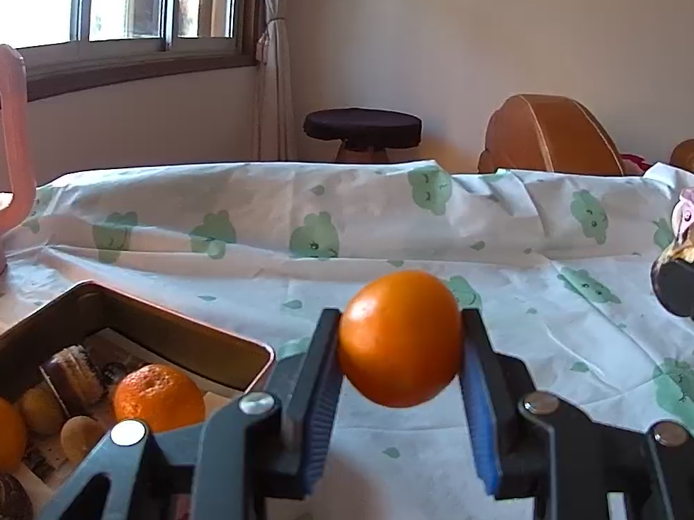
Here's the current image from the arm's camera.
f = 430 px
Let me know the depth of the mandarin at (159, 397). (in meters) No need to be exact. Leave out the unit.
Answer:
0.16
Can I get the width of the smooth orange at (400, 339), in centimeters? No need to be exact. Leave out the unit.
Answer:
3
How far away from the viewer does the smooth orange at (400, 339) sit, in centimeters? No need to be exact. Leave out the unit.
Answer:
10
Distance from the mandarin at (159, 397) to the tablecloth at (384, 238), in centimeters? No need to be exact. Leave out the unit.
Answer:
25
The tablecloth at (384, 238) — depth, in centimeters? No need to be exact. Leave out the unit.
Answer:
39
